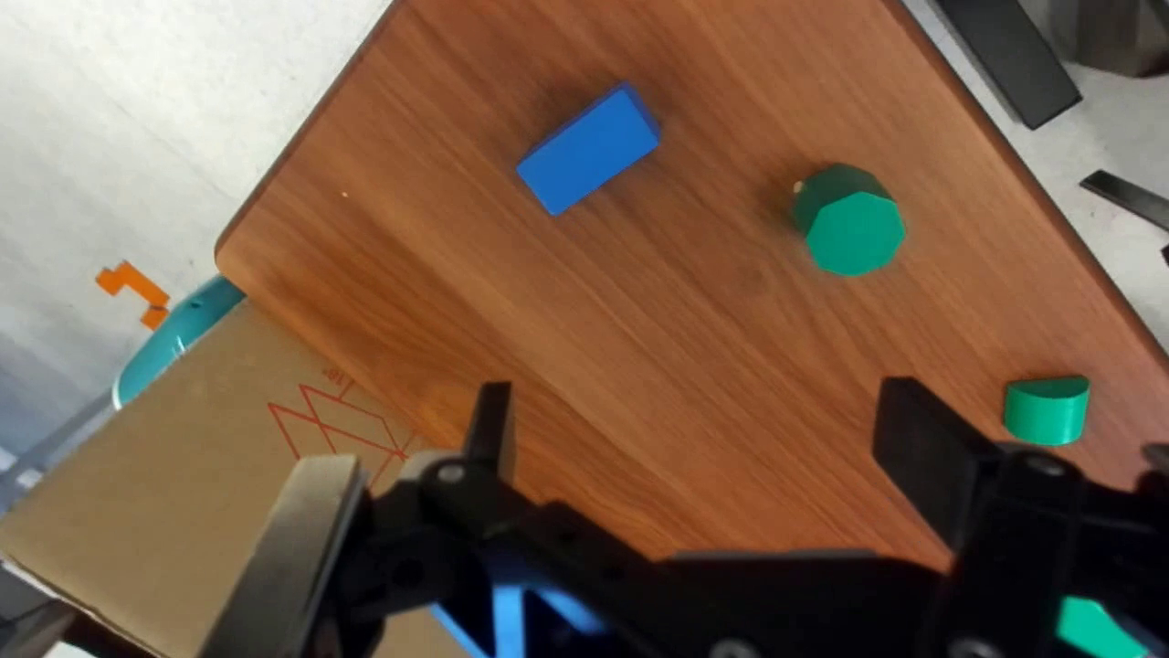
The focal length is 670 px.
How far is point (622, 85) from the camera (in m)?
0.29
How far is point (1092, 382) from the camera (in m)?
0.35
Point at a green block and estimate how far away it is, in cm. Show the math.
Pixel: (846, 211)
Opposite edges: (825, 169), (873, 270)
Span in pixels = sqrt((873 - 825)**2 + (270 - 169)**2) = 112 px
True span ~ 5.1 cm
Distance = focal length * true span / span in pixels = 670 * 5.1 / 112 = 30.5 cm
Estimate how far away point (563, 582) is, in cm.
8.2
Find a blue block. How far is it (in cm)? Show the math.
Pixel: (606, 138)
Opposite edges: (532, 189), (646, 110)
Span in pixels = sqrt((646 - 532)**2 + (189 - 110)**2) = 139 px
True span ~ 6.1 cm
Distance = focal length * true span / span in pixels = 670 * 6.1 / 139 = 29.4 cm
